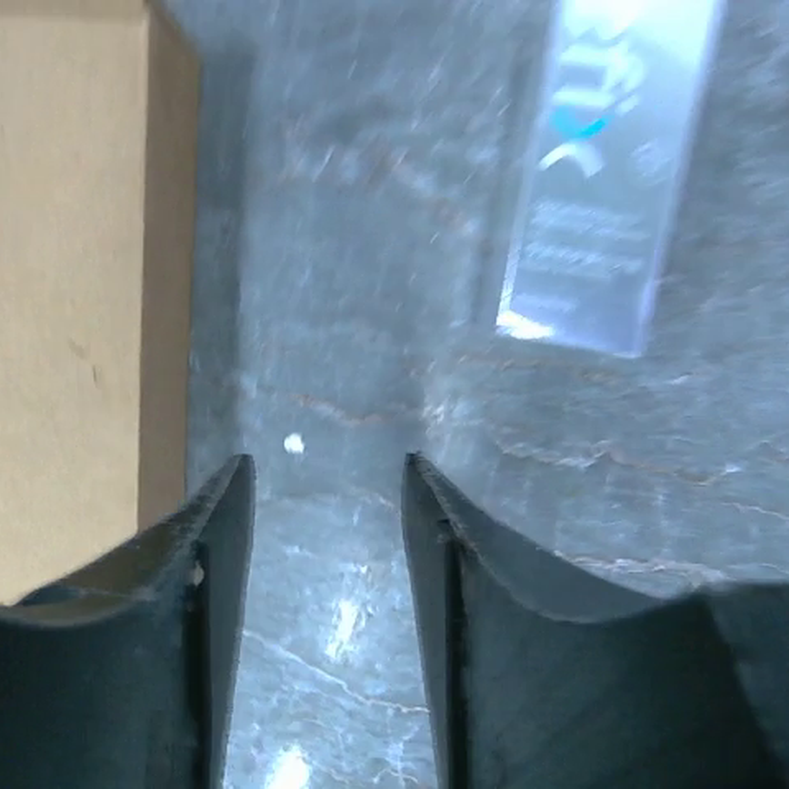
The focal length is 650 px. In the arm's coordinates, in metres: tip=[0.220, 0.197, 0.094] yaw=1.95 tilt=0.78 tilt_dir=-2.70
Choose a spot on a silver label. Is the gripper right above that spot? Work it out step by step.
Silver label: at (628, 61)
Where the gripper would land: (341, 421)
Offset right in the picture ≈ 0.082 m
Offset up in the picture ≈ 0.106 m
Picture right, in the arm's axes = (cos(yaw), sin(yaw)) = (cos(1.95), sin(1.95)) = (-0.370, 0.929)
Picture up, in the arm's axes = (-sin(yaw), cos(yaw)) = (-0.929, -0.370)
Move = offset right × picture right + offset up × picture up = 0.082 × (-0.370, 0.929) + 0.106 × (-0.929, -0.370) = (-0.129, 0.037) m
Target = tip + move = (0.220, 0.197) + (-0.129, 0.037) = (0.091, 0.234) m
Distance to move = √((-0.129)² + 0.037²) = 0.134 m
Lined up (within 0.02 m)? 0.134 ≥ 0.02, so no
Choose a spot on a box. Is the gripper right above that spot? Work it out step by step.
Box: at (7, 140)
Where the gripper would land: (341, 421)
Offset right in the picture ≈ -0.087 m
Offset up in the picture ≈ 0.084 m
Picture right, in the arm's axes = (cos(yaw), sin(yaw)) = (cos(1.95), sin(1.95)) = (-0.370, 0.929)
Picture up, in the arm's axes = (-sin(yaw), cos(yaw)) = (-0.929, -0.370)
Move = offset right × picture right + offset up × picture up = -0.087 × (-0.370, 0.929) + 0.084 × (-0.929, -0.370) = (-0.046, -0.112) m
Target = tip + move = (0.220, 0.197) + (-0.046, -0.112) = (0.174, 0.085) m
Distance to move = √((-0.046)² + (-0.112)²) = 0.121 m
Lined up (within 0.02 m)? 0.121 ≥ 0.02, so no
